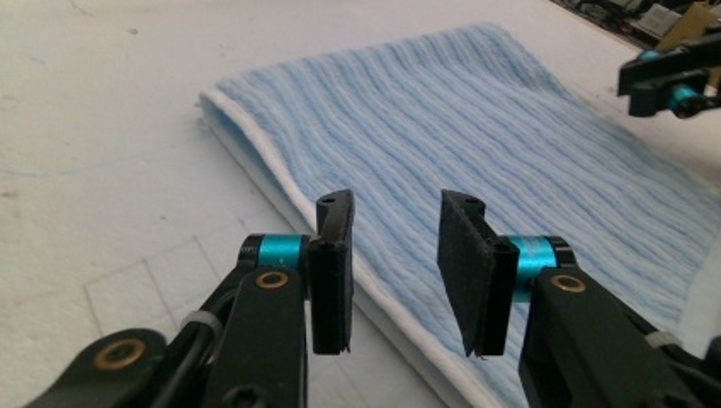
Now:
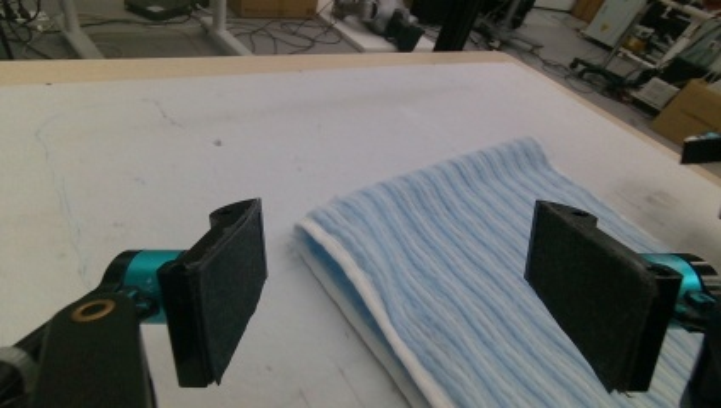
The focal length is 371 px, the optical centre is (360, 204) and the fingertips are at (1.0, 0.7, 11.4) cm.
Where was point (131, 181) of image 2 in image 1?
[28, 61]
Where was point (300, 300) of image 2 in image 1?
[204, 163]
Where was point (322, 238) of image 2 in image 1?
[222, 103]
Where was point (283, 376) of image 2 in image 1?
[177, 224]
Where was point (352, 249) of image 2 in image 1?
[254, 110]
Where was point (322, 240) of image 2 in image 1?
[222, 104]
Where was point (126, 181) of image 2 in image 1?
[23, 61]
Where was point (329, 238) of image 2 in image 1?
[231, 102]
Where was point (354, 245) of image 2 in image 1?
[256, 107]
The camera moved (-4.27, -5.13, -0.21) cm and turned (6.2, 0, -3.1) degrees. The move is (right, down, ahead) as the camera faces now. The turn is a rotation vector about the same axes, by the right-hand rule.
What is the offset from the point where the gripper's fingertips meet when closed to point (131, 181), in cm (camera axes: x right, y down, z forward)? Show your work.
In image 1: (28, 61)
Lens distortion: small
Corrected for the turn = (28, 61) rotated by (-6.2, 0, 3.1) degrees = (47, 89)
Disparity in y = 89 - 181 = -92 px
Pixels from centre = 89 - 204 = -115 px
Depth = (focal length * move down - pixels from centre * move ahead) / disparity = (371 * (-5.13) - (-115) * (-0.21)) / (-92) = (-1903.23 - 24.15) / (-92) = -1927.38 / (-92) = 20.9 cm
Right of the camera = (x - centre x) * depth / focal length = (131 - 360) * 20.9 / 371 = -12.9 cm
Down from the camera = (y - centre y) * depth / focal length = (181 - 204) * 20.9 / 371 = -1.3 cm
From the fingertips = (right, down, depth) - fingertips = (-12.9, -1.3, 20.9) - (1.0, 0.7, 11.4) = (-13.9, -2.0, 9.5) cm
Between the fingers? no
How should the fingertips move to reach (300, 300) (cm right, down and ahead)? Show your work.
In image 1: (204, 163)
Lens distortion: small
Corrected for the turn = (204, 163) rotated by (-6.2, 0, 3.1) degrees = (206, 195)
Disparity in y = 195 - 300 = -105 px
Pixels from centre = 195 - 204 = -9 px
Depth = (focal length * move down - pixels from centre * move ahead) / disparity = (371 * (-5.13) - (-9) * (-0.21)) / (-105) = (-1903.23 - 1.89) / (-105) = -1905.12 / (-105) = 18.1 cm
Right of the camera = (x - centre x) * depth / focal length = (300 - 360) * 18.1 / 371 = -2.9 cm
Down from the camera = (y - centre y) * depth / focal length = (300 - 204) * 18.1 / 371 = 4.7 cm
From the fingertips = (right, down, depth) - fingertips = (-2.9, 4.7, 18.1) - (1.0, 0.7, 11.4) = (-3.9, 4.0, 6.7) cm
Between the fingers? no
